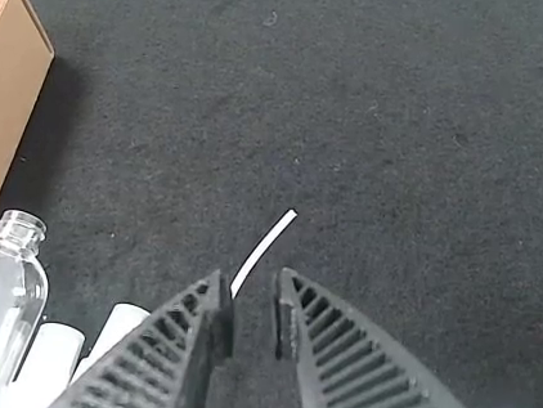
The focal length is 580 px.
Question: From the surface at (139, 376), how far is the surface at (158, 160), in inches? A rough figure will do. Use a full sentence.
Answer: The real-world distance between the surface at (139, 376) and the surface at (158, 160) is approximately 7 in.

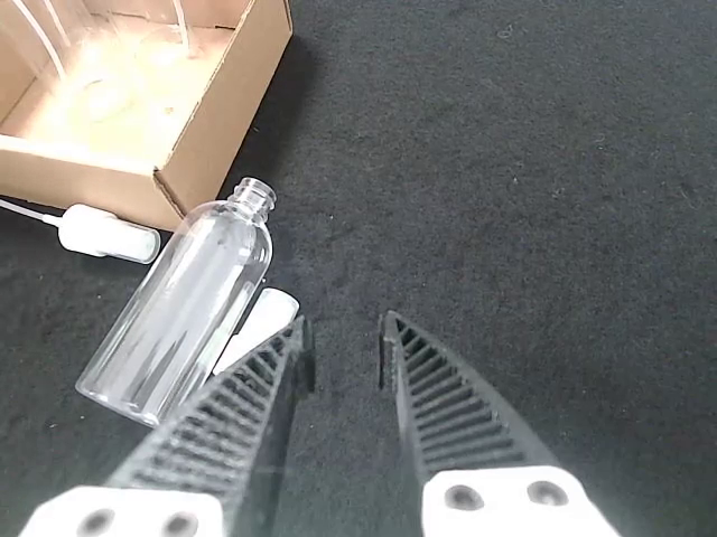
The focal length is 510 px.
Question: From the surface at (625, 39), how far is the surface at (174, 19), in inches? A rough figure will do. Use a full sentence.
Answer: The real-world distance between the surface at (625, 39) and the surface at (174, 19) is approximately 9 in.

